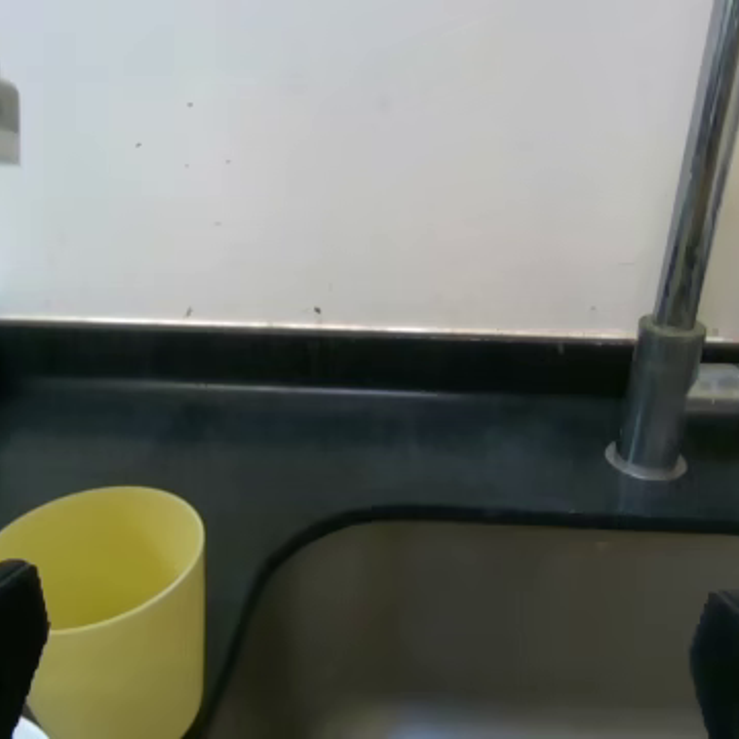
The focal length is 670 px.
Question: distance gripper fingertips→the yellow cup?
Answer: 19.6cm.

Question: Quick one: is the faucet leftward of the tool tip? Reply YES or NO.
Answer: NO.

Question: How far in front of the end effector tip, along its axis, is the faucet?
Answer: 27.5cm.

